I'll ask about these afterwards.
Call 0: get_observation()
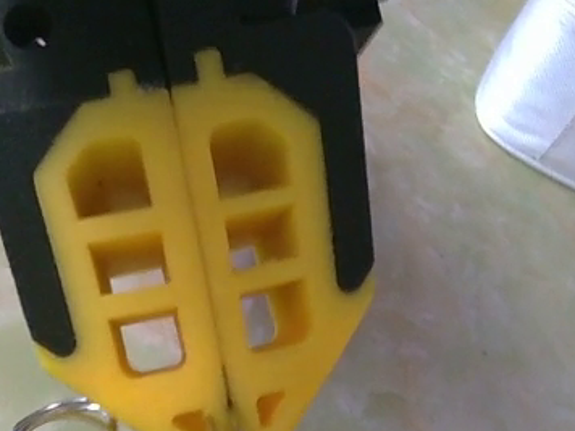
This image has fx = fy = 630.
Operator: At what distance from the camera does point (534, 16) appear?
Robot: Around 337 mm.
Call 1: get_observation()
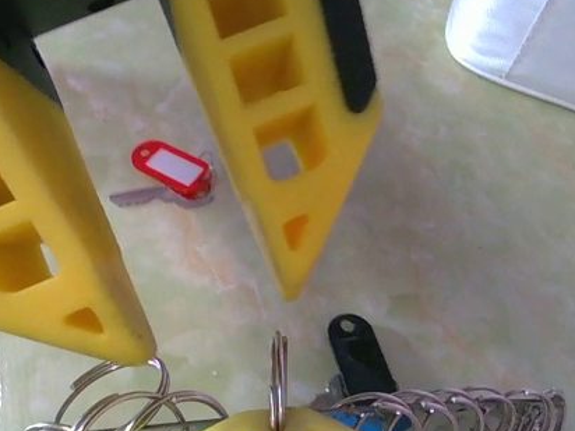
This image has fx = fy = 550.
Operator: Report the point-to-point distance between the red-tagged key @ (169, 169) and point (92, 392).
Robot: Around 119 mm.
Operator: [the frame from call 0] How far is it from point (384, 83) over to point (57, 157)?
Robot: Around 323 mm.
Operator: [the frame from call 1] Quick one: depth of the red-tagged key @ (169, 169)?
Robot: Around 287 mm.
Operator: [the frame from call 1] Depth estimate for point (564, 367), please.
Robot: Around 253 mm.
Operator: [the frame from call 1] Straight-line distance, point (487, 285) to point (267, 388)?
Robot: Around 122 mm.
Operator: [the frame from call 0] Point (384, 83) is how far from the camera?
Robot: Around 383 mm.
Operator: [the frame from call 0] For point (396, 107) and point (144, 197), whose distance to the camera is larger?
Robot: Point (396, 107).
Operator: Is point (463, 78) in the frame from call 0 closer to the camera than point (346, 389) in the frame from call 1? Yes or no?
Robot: No.
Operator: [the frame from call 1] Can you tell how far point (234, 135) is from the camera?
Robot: Around 83 mm.
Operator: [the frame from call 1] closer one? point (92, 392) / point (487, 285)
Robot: Point (92, 392).
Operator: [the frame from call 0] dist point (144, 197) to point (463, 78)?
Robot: Around 344 mm.
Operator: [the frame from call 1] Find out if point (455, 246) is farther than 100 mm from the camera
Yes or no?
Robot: Yes.
